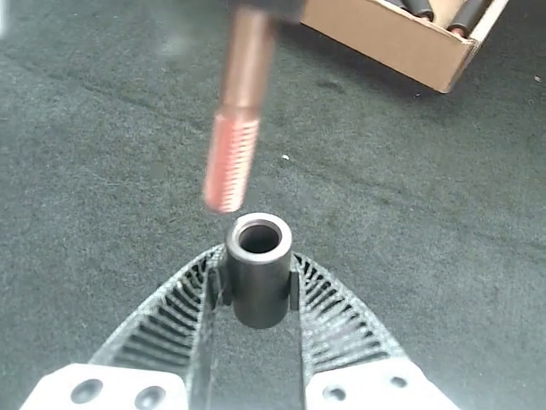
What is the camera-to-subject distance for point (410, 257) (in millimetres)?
197

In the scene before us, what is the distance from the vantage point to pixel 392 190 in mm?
217

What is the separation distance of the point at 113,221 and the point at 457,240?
17.8 cm

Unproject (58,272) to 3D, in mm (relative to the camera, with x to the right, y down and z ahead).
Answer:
(-102, 35, 188)

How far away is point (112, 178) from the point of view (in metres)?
0.210

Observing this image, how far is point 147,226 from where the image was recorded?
20.0cm

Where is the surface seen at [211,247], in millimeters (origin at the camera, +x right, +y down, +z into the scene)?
(-29, 24, 196)

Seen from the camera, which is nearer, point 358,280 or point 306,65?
point 358,280

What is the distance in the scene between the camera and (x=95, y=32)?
0.884 feet

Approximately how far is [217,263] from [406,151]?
156 mm

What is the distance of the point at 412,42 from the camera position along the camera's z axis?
23.8 centimetres

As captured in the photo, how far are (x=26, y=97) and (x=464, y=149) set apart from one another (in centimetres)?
26.6

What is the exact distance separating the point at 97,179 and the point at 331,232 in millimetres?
128

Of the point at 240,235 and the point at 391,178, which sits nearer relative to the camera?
the point at 240,235

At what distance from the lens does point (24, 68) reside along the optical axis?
0.250m

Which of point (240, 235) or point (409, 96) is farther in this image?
point (409, 96)

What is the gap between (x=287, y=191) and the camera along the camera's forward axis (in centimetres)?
21.5

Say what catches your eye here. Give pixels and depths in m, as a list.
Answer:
- dark sleeve (259, 290): 0.115 m
